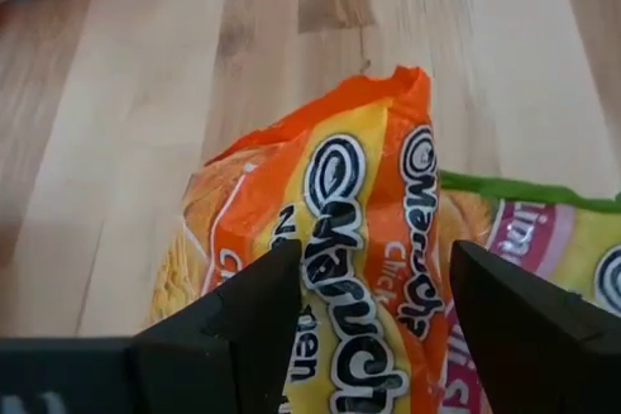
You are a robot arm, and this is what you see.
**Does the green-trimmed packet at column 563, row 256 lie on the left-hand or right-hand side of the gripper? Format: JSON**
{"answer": "right"}

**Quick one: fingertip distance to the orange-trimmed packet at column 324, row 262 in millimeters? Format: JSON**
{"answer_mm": 16}

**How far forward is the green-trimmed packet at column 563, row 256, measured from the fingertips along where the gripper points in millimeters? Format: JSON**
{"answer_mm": 10}

